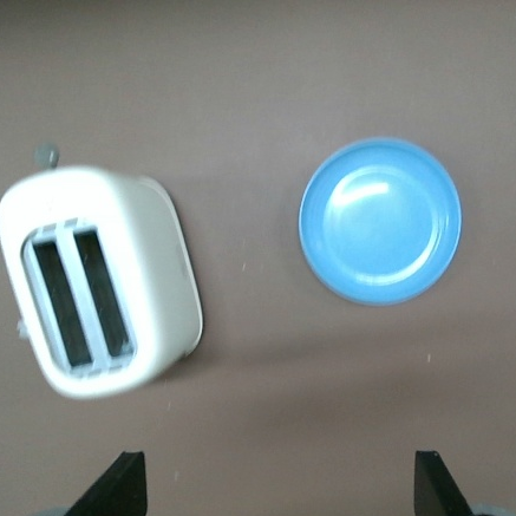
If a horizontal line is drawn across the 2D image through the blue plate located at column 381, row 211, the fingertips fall below it.
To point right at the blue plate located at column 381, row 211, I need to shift 9.8 cm to the right and 12.2 cm up.
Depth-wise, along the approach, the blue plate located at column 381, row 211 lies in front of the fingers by 41.9 cm.
